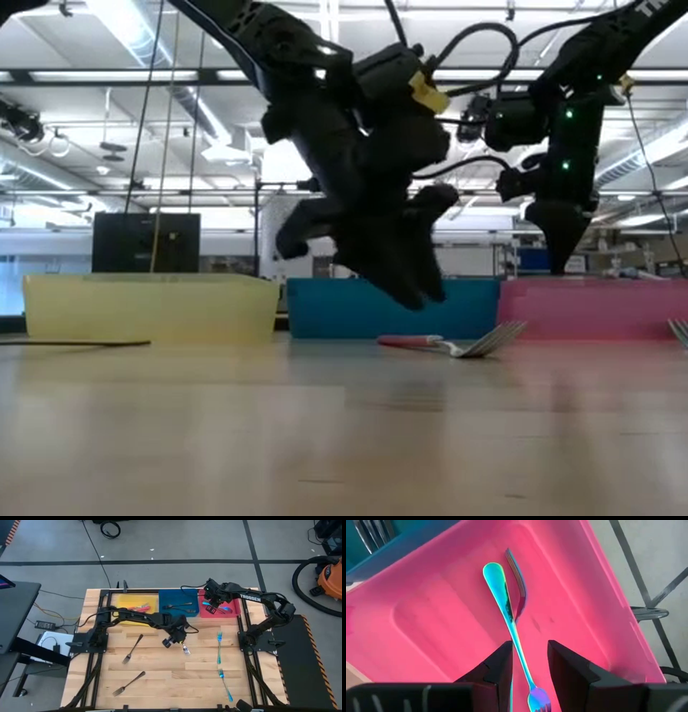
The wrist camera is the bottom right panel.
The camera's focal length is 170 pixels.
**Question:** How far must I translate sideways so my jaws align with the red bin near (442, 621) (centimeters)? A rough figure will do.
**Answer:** Left 8 cm

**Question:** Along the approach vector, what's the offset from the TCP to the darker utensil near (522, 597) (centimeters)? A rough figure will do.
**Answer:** 9 cm

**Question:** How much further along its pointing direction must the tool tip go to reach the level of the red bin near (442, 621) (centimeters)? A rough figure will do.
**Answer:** 6 cm

